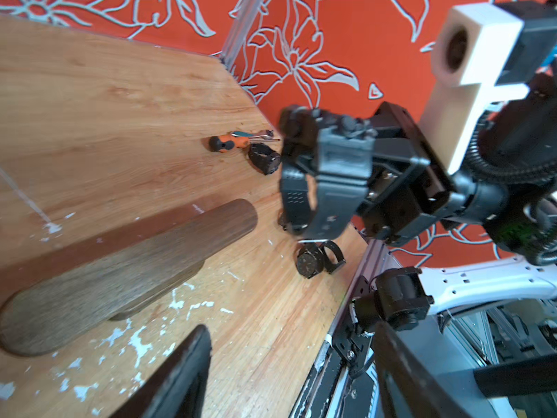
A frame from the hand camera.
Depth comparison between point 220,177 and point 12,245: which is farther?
Point 220,177
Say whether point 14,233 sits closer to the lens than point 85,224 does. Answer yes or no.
Yes
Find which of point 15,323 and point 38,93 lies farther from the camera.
Point 38,93
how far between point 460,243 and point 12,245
866 mm
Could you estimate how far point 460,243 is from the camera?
630 mm
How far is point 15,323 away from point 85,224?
154 mm
